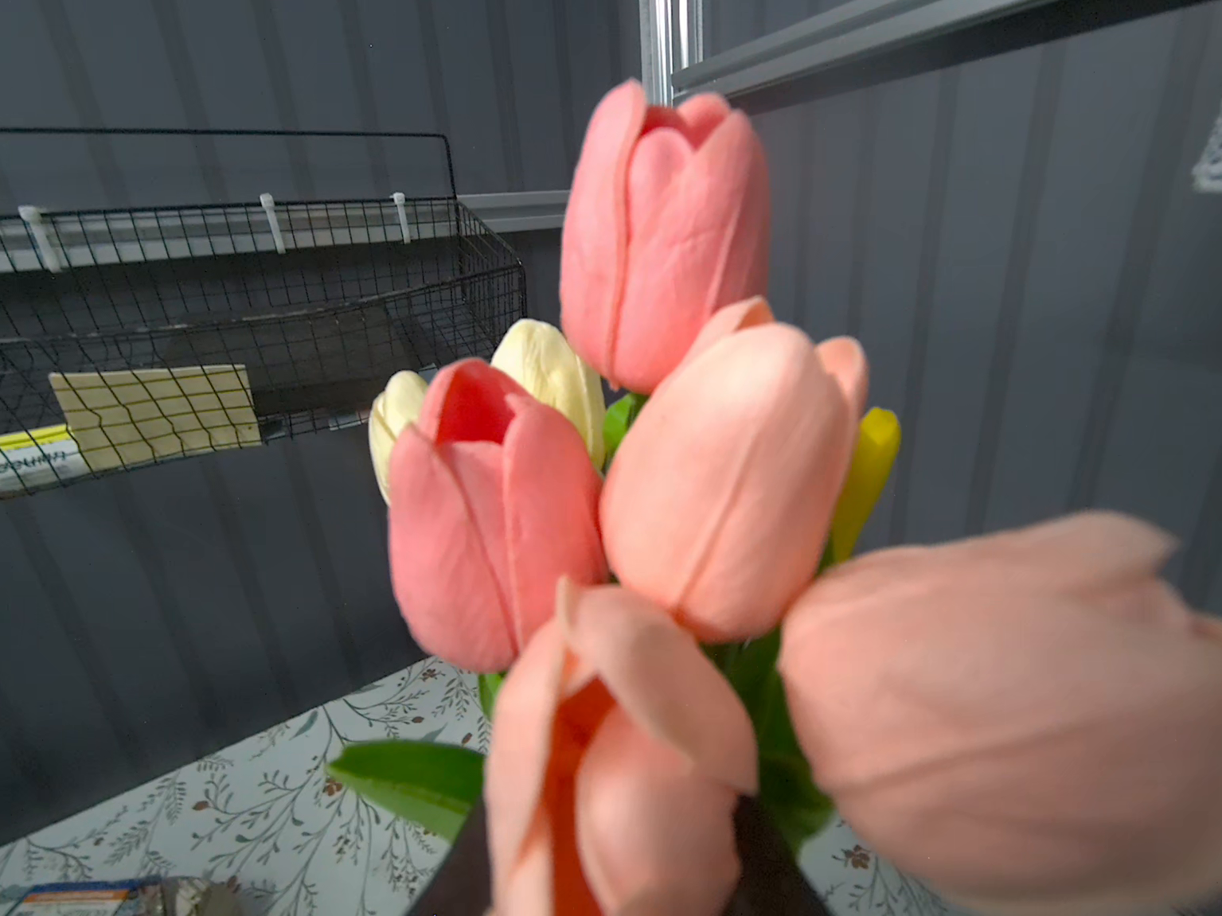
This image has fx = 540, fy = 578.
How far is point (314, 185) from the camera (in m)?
0.413
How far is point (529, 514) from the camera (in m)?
0.076
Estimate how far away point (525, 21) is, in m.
0.464
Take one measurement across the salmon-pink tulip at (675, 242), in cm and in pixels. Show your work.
Actual size ≈ 3.3 cm
Edges: (565, 222), (767, 260)
Apparent size = sqrt((767 - 565)^2 + (260 - 222)^2) = 206 px
